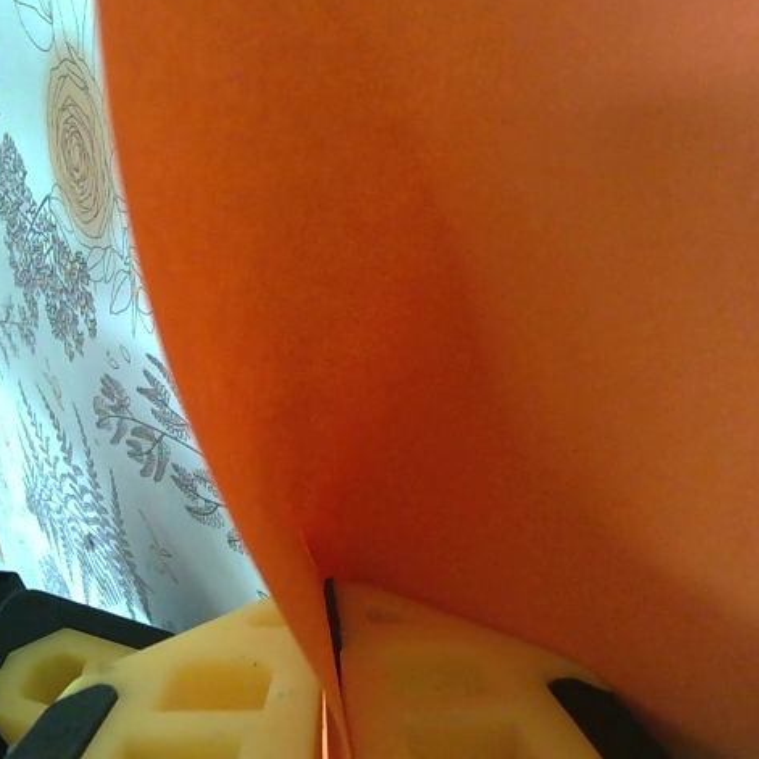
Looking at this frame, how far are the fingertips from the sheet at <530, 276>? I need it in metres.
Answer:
0.06m
